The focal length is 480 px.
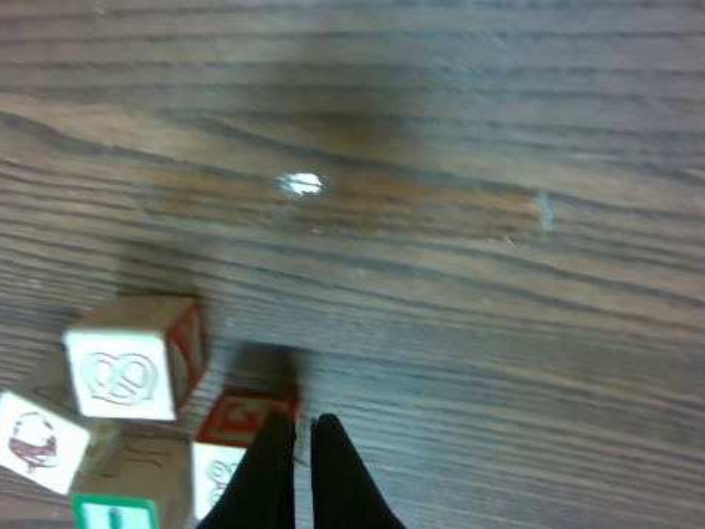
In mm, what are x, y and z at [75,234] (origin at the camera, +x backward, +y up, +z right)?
(-154, 10, -94)

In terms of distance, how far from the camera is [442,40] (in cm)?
13.3

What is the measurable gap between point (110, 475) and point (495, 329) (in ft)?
0.453

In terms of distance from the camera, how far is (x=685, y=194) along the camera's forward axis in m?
0.143

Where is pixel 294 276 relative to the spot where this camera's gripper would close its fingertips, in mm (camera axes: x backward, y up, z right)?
(-60, 30, -11)

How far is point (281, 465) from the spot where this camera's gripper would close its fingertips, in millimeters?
25

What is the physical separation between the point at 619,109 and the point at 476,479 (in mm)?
129

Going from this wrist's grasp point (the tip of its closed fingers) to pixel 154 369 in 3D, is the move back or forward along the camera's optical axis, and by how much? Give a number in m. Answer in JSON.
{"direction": "forward", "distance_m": 0.039}

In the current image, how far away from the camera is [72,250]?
0.509 feet

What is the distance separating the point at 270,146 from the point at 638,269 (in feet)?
0.384

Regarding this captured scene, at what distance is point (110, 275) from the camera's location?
157 millimetres

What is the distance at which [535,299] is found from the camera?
15.4 cm

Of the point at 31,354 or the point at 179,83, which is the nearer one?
the point at 179,83

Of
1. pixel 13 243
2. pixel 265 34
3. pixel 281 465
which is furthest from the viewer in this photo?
pixel 13 243

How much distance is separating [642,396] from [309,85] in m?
0.145

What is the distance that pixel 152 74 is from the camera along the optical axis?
0.138m

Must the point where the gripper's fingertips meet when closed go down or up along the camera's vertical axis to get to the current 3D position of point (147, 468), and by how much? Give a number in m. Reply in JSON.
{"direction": "down", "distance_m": 0.037}

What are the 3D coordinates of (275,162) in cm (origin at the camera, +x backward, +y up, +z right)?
(-14.5, 3.1, -2.4)

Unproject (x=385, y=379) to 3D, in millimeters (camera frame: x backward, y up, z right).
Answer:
(-164, -39, 11)

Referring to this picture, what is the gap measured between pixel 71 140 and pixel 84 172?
0.011m

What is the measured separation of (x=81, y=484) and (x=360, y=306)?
4.35 inches

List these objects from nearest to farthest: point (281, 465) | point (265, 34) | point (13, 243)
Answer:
1. point (281, 465)
2. point (265, 34)
3. point (13, 243)

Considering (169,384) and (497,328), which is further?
(497,328)

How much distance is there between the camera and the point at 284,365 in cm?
16.5

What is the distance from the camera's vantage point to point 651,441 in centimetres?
16.7

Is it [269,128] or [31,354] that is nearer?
[269,128]

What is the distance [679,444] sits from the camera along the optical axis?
16.7 cm
